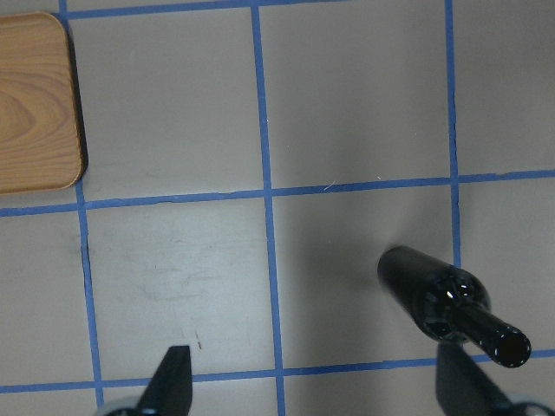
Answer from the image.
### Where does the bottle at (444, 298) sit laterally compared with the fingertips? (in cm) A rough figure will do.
Measured sideways from the fingers, the position of the bottle at (444, 298) is 13cm to the right.

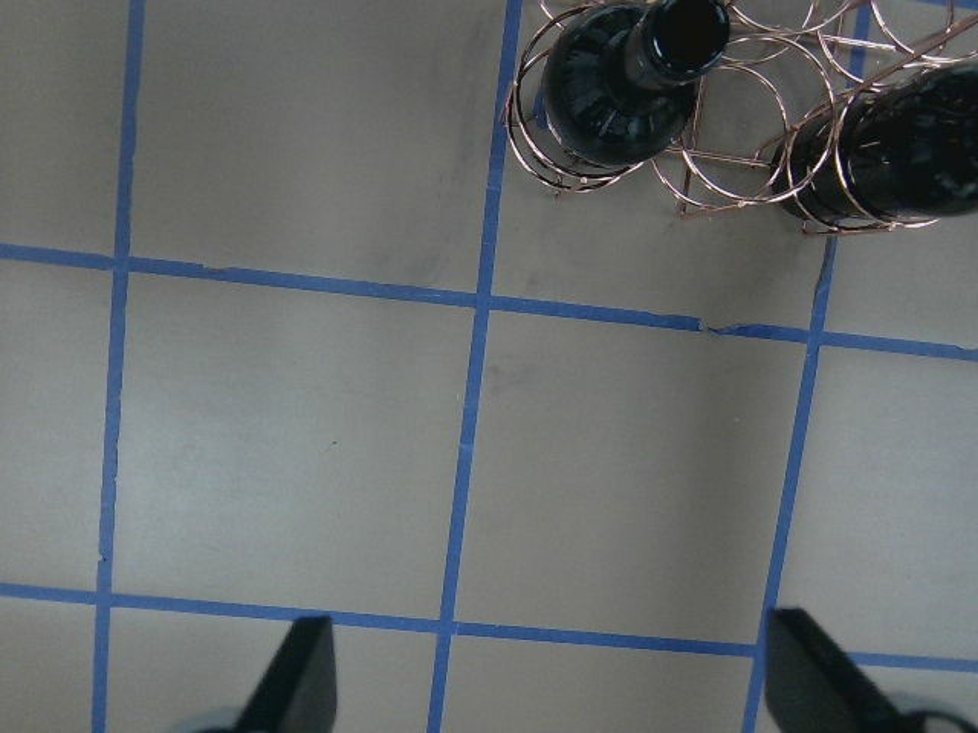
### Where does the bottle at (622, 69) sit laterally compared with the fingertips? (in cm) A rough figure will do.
Measured sideways from the fingers, the position of the bottle at (622, 69) is 4cm to the right.

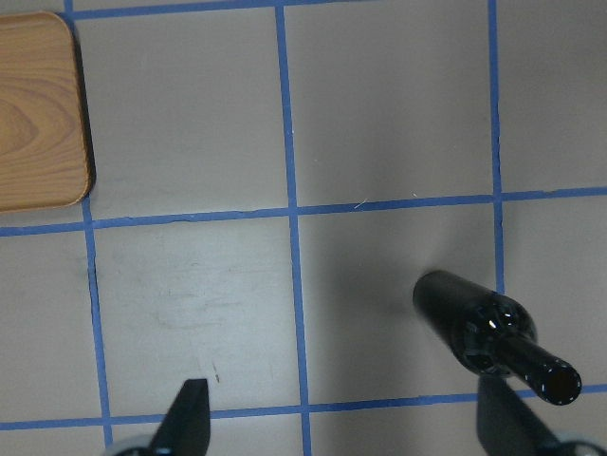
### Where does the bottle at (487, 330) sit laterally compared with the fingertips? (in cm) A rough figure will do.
Measured sideways from the fingers, the position of the bottle at (487, 330) is 13cm to the right.

